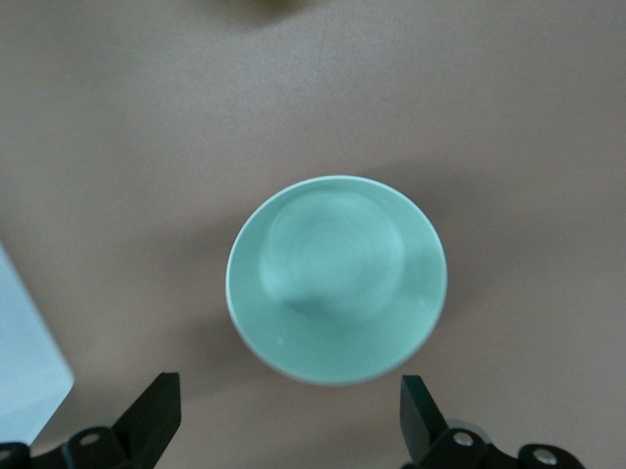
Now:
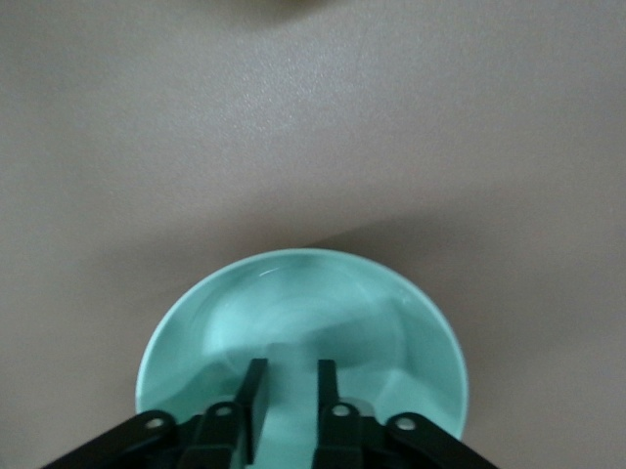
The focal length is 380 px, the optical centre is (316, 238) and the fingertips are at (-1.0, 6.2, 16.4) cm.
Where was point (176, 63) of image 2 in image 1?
[187, 56]
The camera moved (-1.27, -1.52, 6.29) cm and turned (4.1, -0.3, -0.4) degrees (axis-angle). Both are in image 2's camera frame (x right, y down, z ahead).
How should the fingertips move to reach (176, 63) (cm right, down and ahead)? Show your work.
In image 1: (187, 56)
Lens distortion: small, but the shift is too small to rely on once the turn is undone
Depth by eye ≈ 15.1 cm
Right of the camera = (x − centre x) × depth / focal length = (176 − 316) × 15.1 / 380 = -5.6 cm
Down from the camera = (y − centre y) × depth / focal length = (63 − 238) × 15.1 / 380 = -7.0 cm
From the fingertips = (right, down, depth) − fingertips = (-5.6, -7.0, 15.1) − (-1.0, 6.2, 16.4) = (-4.6, -13.2, -1.3) cm
Is that point where the fingertips would close? no
